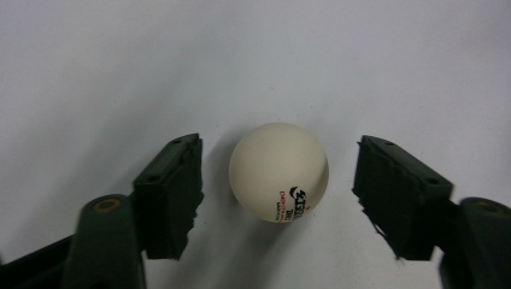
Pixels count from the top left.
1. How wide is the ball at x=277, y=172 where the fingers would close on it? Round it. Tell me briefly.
About 0.04 meters, judging by the image.
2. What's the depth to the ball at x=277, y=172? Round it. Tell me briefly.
Approximately 0.09 meters.
